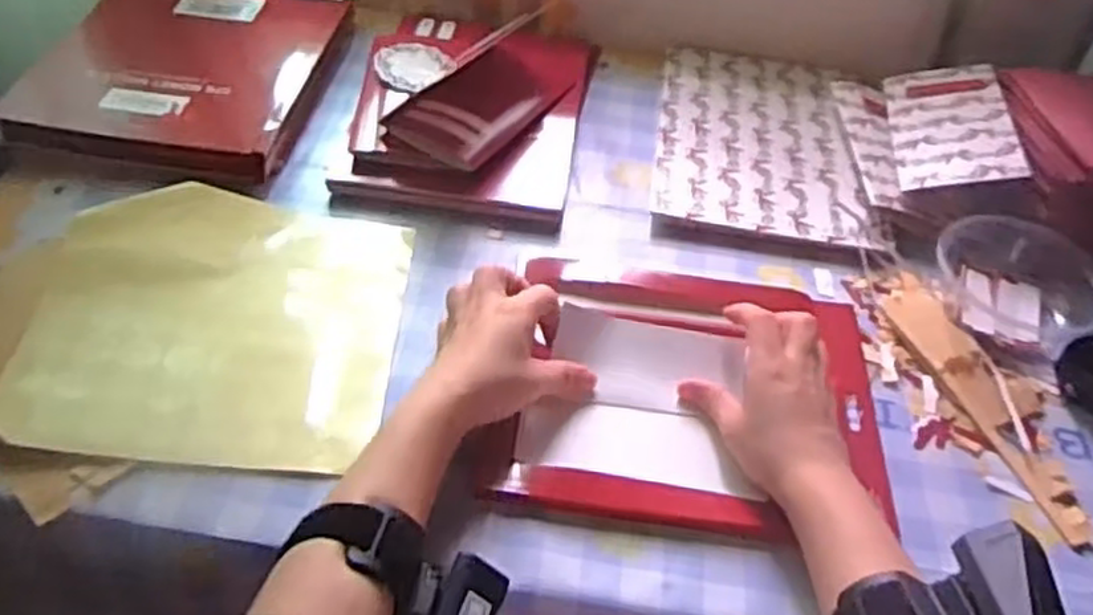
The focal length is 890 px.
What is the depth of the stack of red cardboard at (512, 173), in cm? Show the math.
Edge pixels: (356, 106), (575, 143)
Physical span: about 18.3 cm
Span in the image = sqrt((575 - 356)^2 + (143 - 106)^2) = 222 px
Distance from the camera = focal length * physical span / span in the image = 890 * 18.3 / 222 = 73.4 cm
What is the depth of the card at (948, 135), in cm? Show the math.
Edge pixels: (890, 139), (1013, 121)
Physical span: about 9.8 cm
Span in the image = sqrt((1013 - 890)^2 + (139 - 121)^2) = 124 px
Distance from the camera = focal length * physical span / span in the image = 890 * 9.8 / 124 = 70.3 cm
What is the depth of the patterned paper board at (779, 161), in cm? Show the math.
Edge pixels: (650, 211), (867, 211)
Physical span: about 18.1 cm
Span in the image = 867 - 650 = 217 px
Distance from the camera = focal length * physical span / span in the image = 890 * 18.1 / 217 = 74.2 cm
